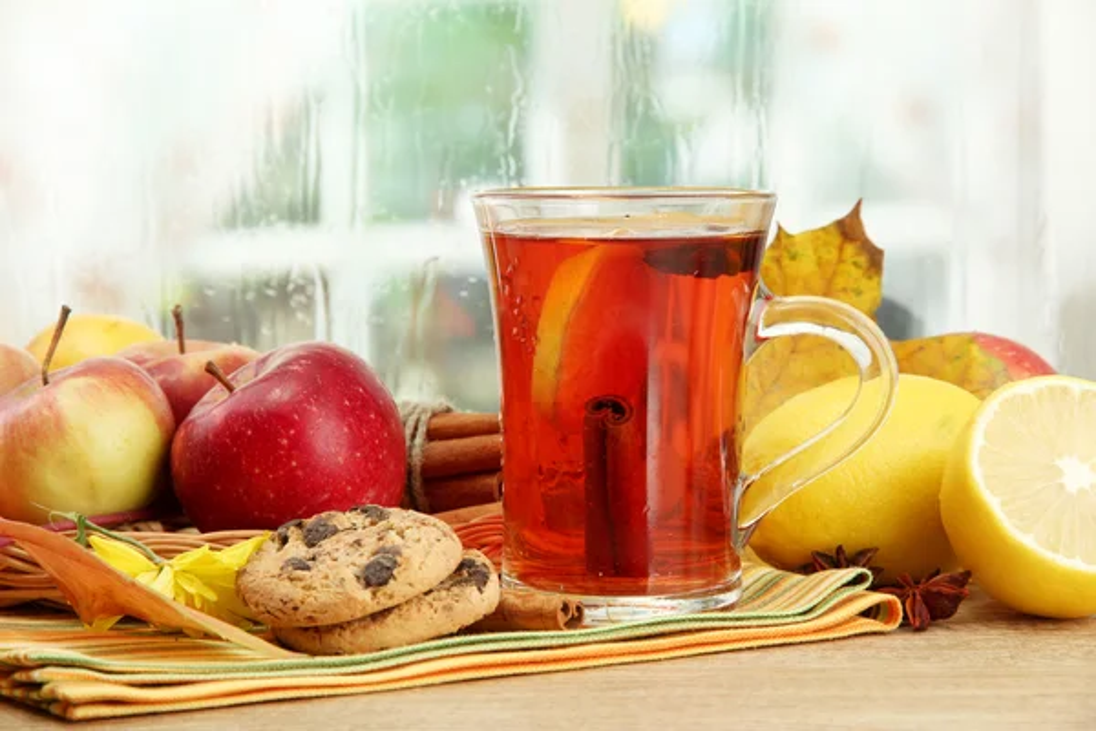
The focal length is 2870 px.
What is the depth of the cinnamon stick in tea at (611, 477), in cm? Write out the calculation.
Opposite edges: (613, 396), (618, 578)
True size ≈ 4.5 cm
Size in pixels = sqrt((618 - 613)^2 + (578 - 396)^2) = 182 px
Depth = focal length * true size / size in pixels = 2870 * 4.5 / 182 = 71.0 cm
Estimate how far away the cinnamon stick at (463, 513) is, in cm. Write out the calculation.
Opposite edges: (438, 518), (502, 504)
True size ≈ 1.9 cm
Size in pixels = sqrt((502 - 438)^2 + (518 - 504)^2) = 66 px
Depth = focal length * true size / size in pixels = 2870 * 1.9 / 66 = 82.6 cm
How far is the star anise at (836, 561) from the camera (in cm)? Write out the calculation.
Opposite edges: (809, 559), (883, 569)
True size ≈ 2.0 cm
Size in pixels = sqrt((883 - 809)^2 + (569 - 559)^2) = 75 px
Depth = focal length * true size / size in pixels = 2870 * 2.0 / 75 = 76.5 cm
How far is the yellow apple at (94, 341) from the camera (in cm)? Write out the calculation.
Opposite edges: (28, 351), (143, 323)
True size ≈ 4.1 cm
Size in pixels = sqrt((143 - 28)^2 + (351 - 323)^2) = 118 px
Depth = focal length * true size / size in pixels = 2870 * 4.1 / 118 = 99.7 cm
